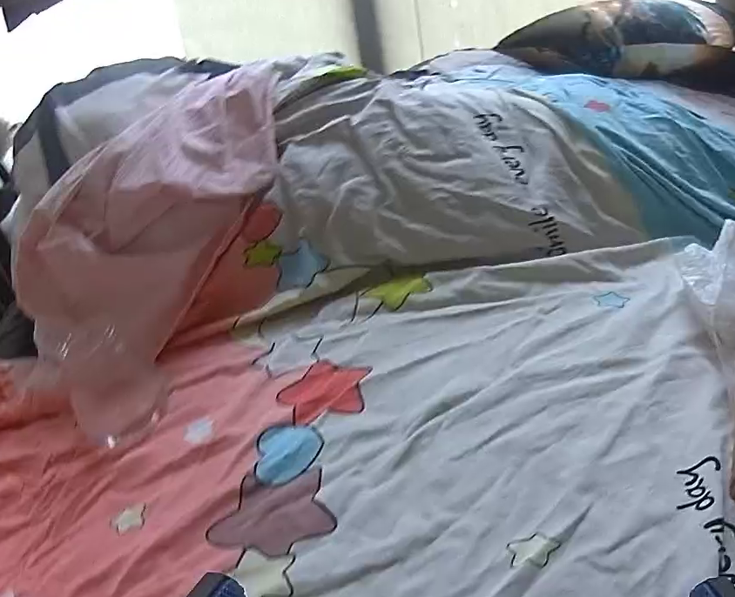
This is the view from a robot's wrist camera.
Looking through the camera, the point at 556,389 is about 39.1 centimetres away.
The z-distance from the camera to the point at 23,448 is 47.3 centimetres.
The point at 484,534 has a depth from the camera of 30.3 centimetres.
From the point at 23,448 to the point at 476,483 it is 46.8 centimetres.
